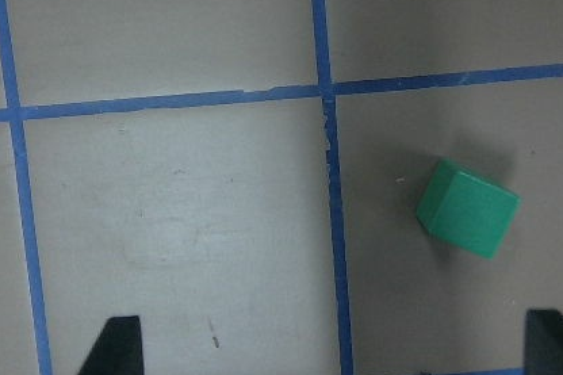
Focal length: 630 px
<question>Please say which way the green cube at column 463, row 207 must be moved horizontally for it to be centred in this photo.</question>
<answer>Left.</answer>
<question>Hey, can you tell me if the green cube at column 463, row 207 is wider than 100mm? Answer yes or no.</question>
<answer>No.</answer>
